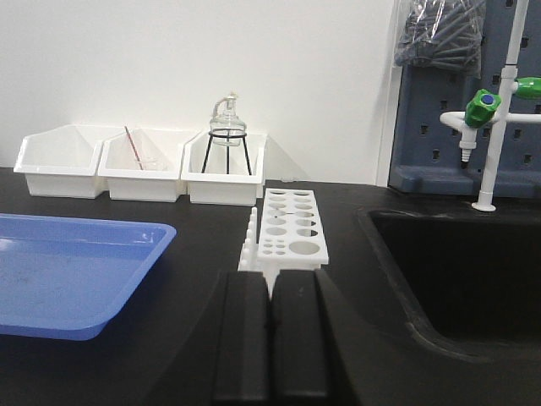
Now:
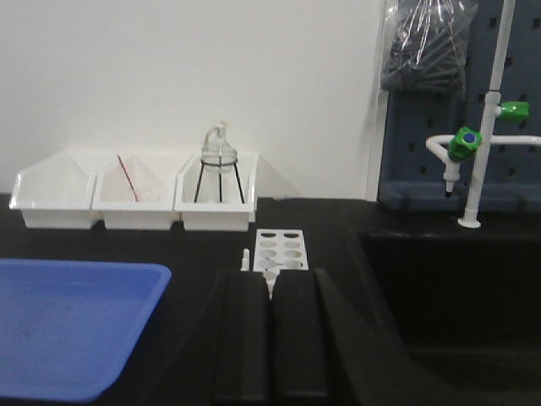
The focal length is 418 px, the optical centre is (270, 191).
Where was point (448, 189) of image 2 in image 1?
[464, 159]
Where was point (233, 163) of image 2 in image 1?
[242, 137]
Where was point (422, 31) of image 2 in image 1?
[438, 5]
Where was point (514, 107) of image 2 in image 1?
[531, 83]
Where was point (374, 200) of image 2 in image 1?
[385, 185]
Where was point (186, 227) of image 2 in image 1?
[192, 200]
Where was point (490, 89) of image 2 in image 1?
[507, 63]
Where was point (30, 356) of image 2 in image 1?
[26, 298]
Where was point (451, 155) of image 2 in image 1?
[469, 119]
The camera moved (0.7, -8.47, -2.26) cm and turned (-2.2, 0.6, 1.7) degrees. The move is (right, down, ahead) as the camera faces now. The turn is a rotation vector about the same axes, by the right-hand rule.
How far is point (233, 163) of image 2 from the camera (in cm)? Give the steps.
Match in image 1: (242, 137)
Lens distortion: small
With the camera's turn undone = (242, 137) rotated by (2.2, -0.6, -1.7) degrees = (236, 121)
Shift in y = 121 - 163 = -42 px
Pixels from centre = 121 - 191 = -70 px
Depth = (focal length · move down - pixels from centre · move ahead) / shift = (418 · (-8.47) - (-70) · (-2.26)) / (-42) = (-3540.46 - 158.2) / (-42) = -3698.66 / (-42) = 88.1 cm
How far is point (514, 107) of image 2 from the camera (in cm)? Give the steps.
Match in image 1: (531, 83)
Lens distortion: small
With the camera's turn undone = (531, 83) rotated by (2.2, -0.6, -1.7) degrees = (524, 59)
Shift in y = 59 - 107 = -48 px
Pixels from centre = 59 - 191 = -132 px
Depth = (focal length · move down - pixels from centre · move ahead) / shift = (418 · (-8.47) - (-132) · (-2.26)) / (-48) = (-3540.46 - 298.32) / (-48) = -3838.78 / (-48) = 80.0 cm
